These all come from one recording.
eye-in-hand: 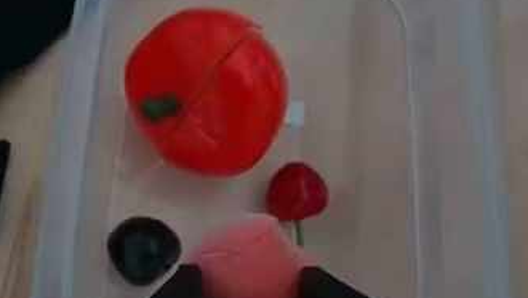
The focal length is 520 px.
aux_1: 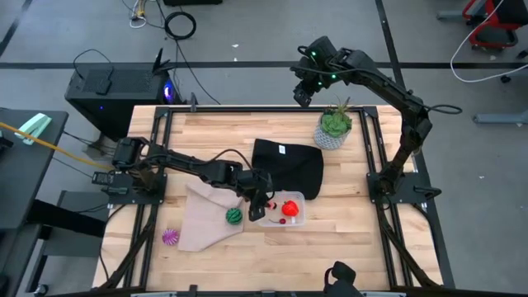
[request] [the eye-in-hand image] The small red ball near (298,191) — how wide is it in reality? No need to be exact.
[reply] 0.02 metres.
